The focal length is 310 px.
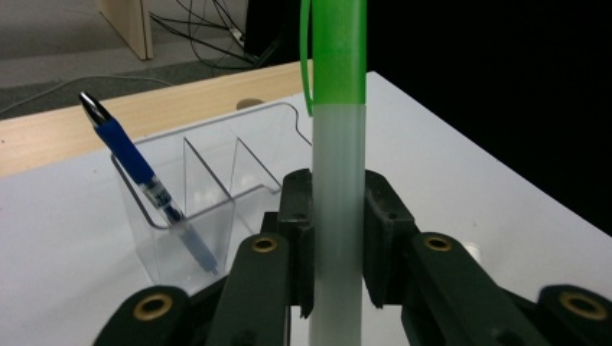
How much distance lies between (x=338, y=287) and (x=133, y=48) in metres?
1.84

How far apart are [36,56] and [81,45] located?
19.4 cm

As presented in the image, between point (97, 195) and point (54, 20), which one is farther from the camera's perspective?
point (54, 20)

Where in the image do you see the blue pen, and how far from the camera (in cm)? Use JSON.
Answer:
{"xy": [147, 182], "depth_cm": 17.6}

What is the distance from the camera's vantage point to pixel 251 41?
5.050 feet

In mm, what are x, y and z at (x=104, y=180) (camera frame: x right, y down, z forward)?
(-175, 7, 271)

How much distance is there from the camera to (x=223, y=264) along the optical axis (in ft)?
0.74

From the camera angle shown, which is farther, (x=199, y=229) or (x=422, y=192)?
(x=422, y=192)

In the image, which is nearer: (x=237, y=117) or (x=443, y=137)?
(x=237, y=117)

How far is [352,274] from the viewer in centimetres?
8.4

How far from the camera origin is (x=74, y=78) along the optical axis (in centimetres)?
131.9

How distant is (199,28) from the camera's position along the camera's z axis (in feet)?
6.21

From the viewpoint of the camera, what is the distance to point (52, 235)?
8.98 inches

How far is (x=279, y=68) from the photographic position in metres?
0.52

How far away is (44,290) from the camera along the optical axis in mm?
204

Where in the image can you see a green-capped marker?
[339, 144]

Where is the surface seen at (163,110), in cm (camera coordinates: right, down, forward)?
(-17.3, -7.7, 38.2)

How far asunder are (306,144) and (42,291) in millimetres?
202

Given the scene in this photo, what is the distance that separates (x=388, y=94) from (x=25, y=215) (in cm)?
47.0
